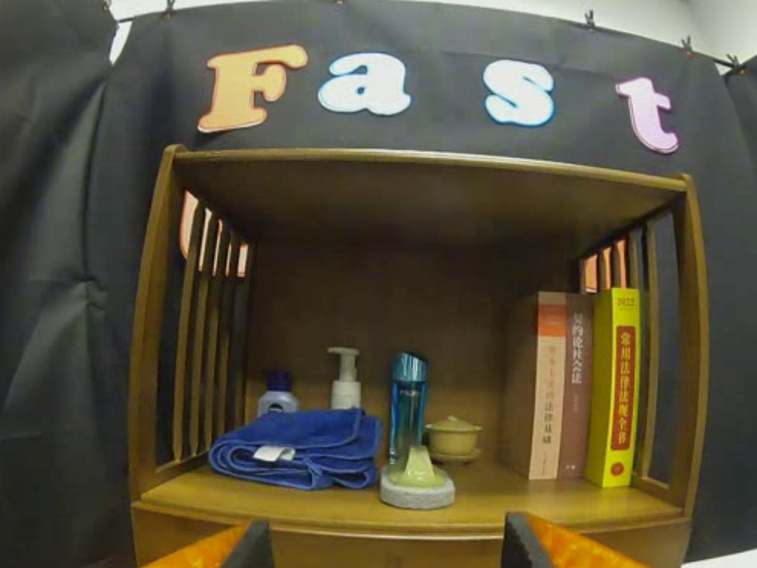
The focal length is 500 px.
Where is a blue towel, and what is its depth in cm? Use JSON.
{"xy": [331, 437], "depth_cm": 59.8}
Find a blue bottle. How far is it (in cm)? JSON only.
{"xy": [412, 368], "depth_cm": 76.0}
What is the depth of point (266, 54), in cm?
129.8
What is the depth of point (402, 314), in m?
0.841
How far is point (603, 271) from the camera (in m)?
0.738
